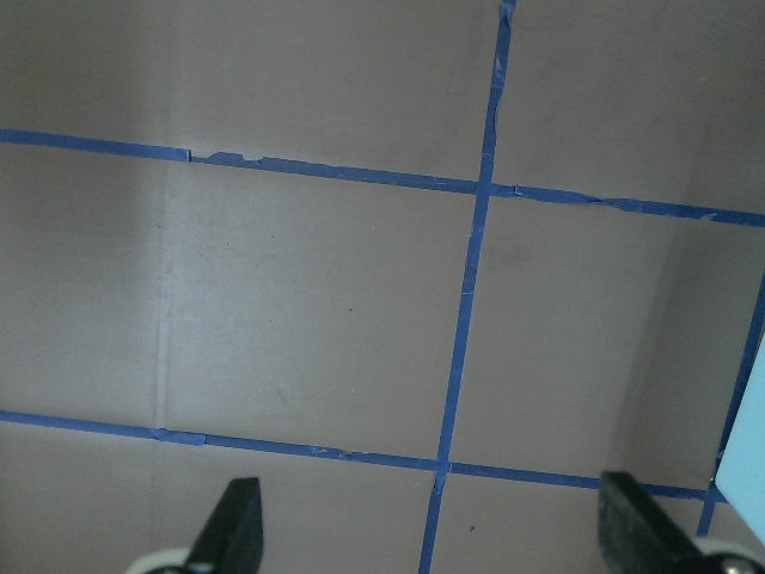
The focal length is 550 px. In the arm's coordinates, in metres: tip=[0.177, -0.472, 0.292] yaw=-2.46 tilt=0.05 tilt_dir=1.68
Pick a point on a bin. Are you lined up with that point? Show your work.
Bin: pixel (748, 465)
Where the gripper would land: (410, 309)
Offset right in the picture ≈ 0.264 m
Offset up in the picture ≈ -0.123 m
Picture right, in the arm's axes = (cos(yaw), sin(yaw)) = (cos(-2.46), sin(-2.46)) = (-0.777, -0.630)
Picture up, in the arm's axes = (-sin(yaw), cos(yaw)) = (0.630, -0.777)
Move = offset right × picture right + offset up × picture up = 0.264 × (-0.777, -0.630) + (-0.123) × (0.630, -0.777) = (-0.283, -0.071) m
Target = tip + move = (0.177, -0.472) + (-0.283, -0.071) = (-0.106, -0.543) m
Length of the move = √((-0.283)² + (-0.071)²) = 0.292 m
Lined up (within 0.02 m)? 0.292 ≥ 0.02, so no
